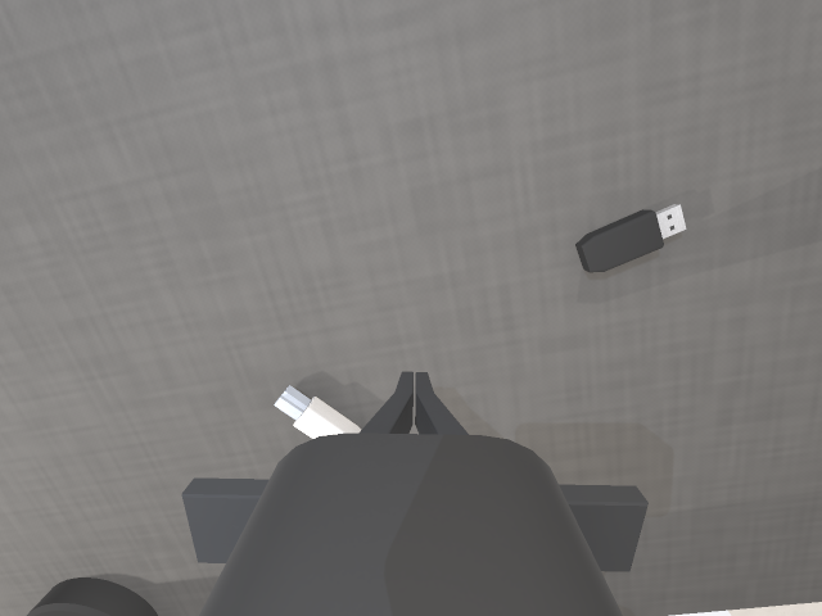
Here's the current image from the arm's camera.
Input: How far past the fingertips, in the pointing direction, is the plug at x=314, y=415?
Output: 3.0 cm.
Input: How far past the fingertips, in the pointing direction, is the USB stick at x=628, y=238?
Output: 2.9 cm.
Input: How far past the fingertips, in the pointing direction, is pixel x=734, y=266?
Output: 3.8 cm.
